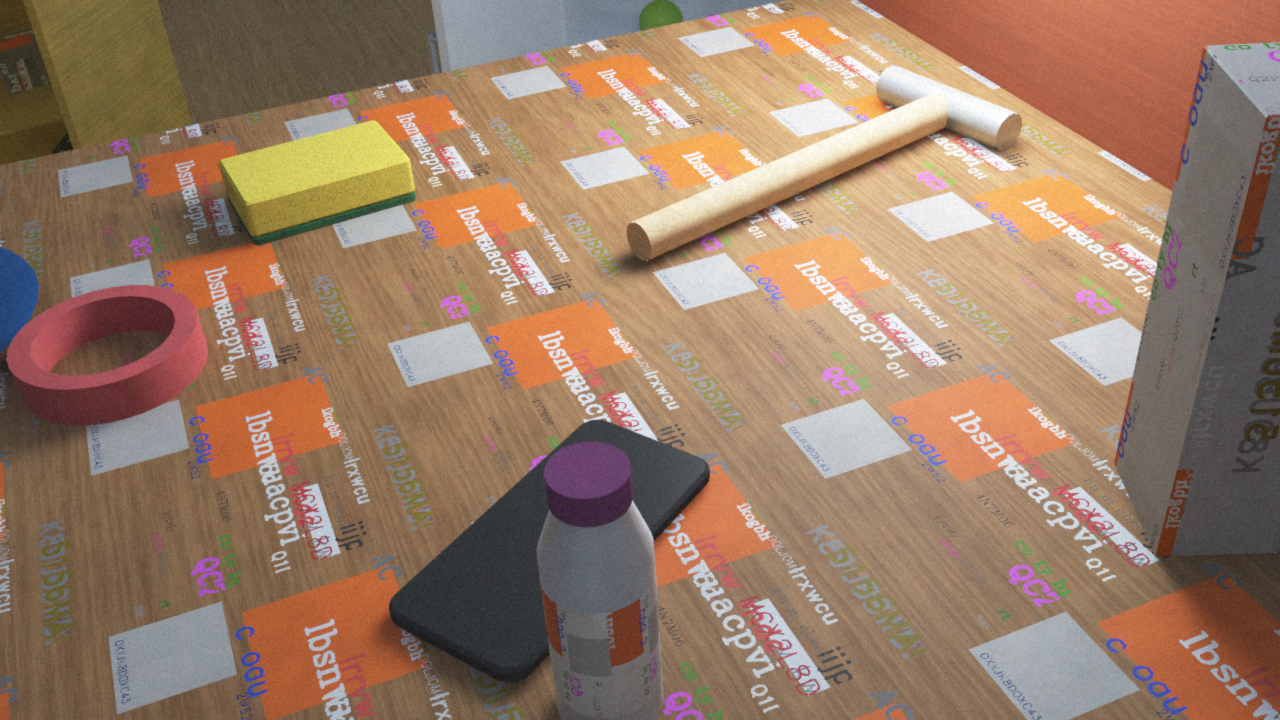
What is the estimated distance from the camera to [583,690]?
48.0 cm

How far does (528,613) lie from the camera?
54.1 cm

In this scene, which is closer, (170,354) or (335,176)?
(170,354)

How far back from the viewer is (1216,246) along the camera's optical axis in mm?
483

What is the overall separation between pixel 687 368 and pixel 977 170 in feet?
0.943

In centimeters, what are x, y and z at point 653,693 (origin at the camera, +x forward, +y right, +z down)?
(49.4, 0.5, 12.8)

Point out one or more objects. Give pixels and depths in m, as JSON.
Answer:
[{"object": "hammer", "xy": [829, 159], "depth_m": 0.834}]

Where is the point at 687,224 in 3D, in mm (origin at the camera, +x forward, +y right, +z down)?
(778, 29, -82)

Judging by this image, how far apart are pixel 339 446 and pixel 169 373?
110mm

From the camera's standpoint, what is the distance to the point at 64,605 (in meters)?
0.571

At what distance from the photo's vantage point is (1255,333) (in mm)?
490

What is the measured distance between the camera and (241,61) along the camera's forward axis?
2.878m

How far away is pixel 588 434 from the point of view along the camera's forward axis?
0.636 metres

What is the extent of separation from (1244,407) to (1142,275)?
0.244m

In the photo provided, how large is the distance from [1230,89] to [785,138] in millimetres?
457

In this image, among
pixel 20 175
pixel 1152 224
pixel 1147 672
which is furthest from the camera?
pixel 20 175

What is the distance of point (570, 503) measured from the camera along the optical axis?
433 mm

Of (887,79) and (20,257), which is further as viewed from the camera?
(887,79)
